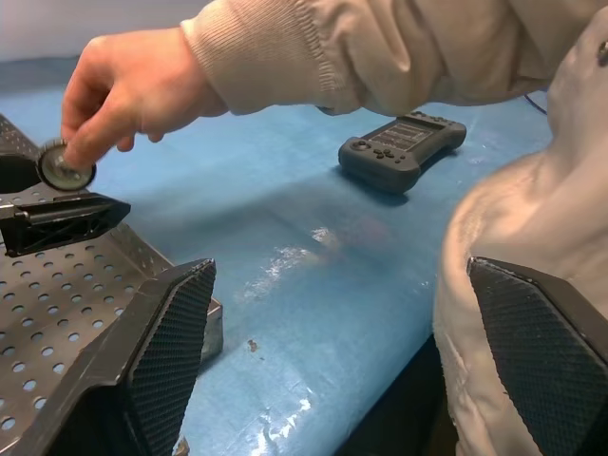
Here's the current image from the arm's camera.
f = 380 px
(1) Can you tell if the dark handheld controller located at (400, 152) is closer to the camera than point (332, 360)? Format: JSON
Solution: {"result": false}
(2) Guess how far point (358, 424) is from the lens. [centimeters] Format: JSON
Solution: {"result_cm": 21}
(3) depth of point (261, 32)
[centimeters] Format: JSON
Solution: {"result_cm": 21}
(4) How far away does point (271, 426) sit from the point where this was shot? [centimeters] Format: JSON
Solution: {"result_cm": 20}
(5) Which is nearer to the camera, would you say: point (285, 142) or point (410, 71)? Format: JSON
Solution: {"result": "point (410, 71)"}
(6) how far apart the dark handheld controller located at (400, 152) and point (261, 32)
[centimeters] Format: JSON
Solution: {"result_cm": 23}
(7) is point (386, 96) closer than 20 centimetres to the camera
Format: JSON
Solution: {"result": false}
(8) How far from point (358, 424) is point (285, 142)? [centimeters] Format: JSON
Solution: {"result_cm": 36}
